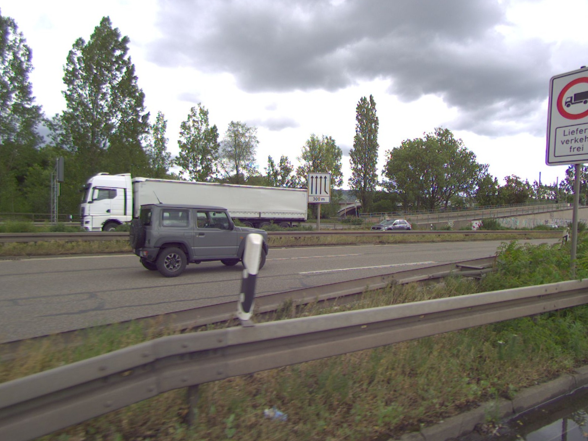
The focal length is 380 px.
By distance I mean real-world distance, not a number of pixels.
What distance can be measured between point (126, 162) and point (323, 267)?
3641 cm

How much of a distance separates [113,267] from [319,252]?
28.1ft

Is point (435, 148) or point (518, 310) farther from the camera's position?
point (435, 148)

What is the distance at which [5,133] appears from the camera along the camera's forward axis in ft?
103

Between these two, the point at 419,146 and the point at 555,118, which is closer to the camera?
the point at 555,118

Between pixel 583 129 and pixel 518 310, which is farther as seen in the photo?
pixel 583 129

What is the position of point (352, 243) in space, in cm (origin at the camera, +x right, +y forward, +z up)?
(327, 2095, -120)

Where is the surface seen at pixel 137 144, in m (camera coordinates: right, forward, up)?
(-16.08, 38.50, 7.47)

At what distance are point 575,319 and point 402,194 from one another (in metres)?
72.6

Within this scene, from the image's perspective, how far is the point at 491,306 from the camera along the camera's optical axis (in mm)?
3905

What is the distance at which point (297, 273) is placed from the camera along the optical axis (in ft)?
31.1

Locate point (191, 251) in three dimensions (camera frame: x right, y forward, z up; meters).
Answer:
(-2.51, 9.14, -0.73)

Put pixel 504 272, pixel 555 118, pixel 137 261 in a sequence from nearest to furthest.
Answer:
pixel 555 118, pixel 504 272, pixel 137 261

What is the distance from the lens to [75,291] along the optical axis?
6894mm

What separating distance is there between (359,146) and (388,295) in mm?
61894

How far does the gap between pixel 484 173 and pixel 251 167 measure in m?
45.8

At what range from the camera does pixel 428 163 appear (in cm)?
6367

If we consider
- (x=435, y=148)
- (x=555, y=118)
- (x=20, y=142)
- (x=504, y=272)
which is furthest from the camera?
(x=435, y=148)

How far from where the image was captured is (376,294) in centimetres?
550

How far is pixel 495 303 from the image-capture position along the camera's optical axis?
3.96 meters

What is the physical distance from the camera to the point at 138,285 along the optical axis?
25.2 ft

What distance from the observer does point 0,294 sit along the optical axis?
6584mm

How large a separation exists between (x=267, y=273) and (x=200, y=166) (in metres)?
42.8
